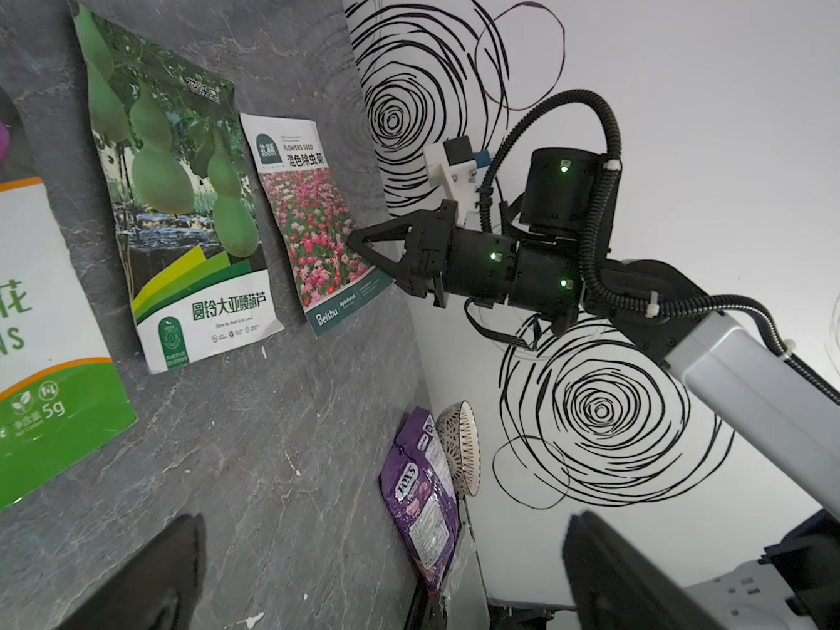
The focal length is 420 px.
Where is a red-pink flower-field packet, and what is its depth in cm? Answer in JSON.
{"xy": [339, 282], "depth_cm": 39.3}
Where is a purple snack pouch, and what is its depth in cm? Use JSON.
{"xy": [414, 477], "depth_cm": 46.8}
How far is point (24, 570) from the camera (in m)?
0.15
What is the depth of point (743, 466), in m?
0.57
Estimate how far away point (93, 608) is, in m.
0.06
